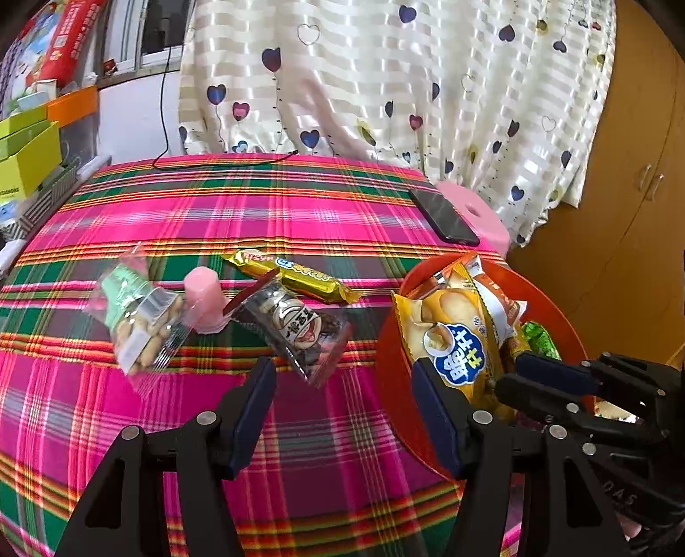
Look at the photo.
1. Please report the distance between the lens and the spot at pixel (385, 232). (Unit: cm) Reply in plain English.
From the lens, the spot at pixel (385, 232) is about 36.6 cm away.
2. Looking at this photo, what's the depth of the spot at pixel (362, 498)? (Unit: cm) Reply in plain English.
The z-distance from the camera to the spot at pixel (362, 498) is 13.2 cm.
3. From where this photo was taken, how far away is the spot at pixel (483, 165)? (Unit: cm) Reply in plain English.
The z-distance from the camera to the spot at pixel (483, 165) is 70.9 cm.
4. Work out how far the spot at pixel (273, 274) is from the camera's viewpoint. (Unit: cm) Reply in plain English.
From where the picture was taken, the spot at pixel (273, 274) is about 22.6 cm away.
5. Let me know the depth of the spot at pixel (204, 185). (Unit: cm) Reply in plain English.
The spot at pixel (204, 185) has a depth from the camera of 38.4 cm.
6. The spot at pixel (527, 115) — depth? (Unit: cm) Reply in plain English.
Measured from the camera, the spot at pixel (527, 115) is 59.5 cm away.
